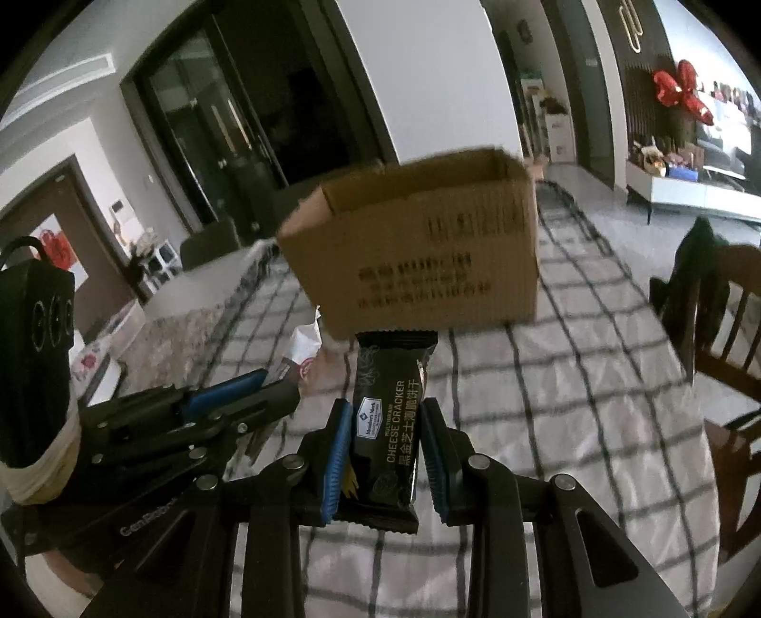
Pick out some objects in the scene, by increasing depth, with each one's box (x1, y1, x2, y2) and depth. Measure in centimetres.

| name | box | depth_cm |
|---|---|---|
| cardboard box | [277, 149, 538, 338] | 22.9 |
| dark chair | [180, 218, 242, 271] | 85.0 |
| cardboard box | [545, 114, 575, 163] | 224.8 |

